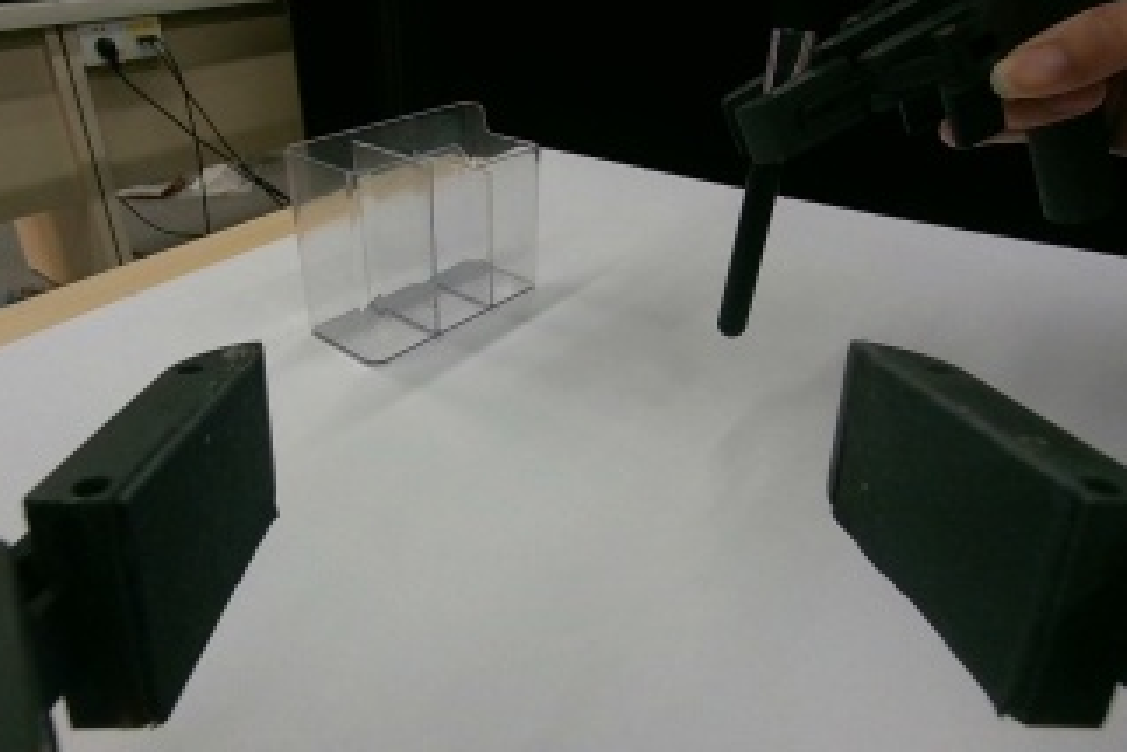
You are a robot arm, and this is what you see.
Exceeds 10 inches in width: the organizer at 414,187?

no

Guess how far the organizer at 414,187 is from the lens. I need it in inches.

14.0 inches, roughly.

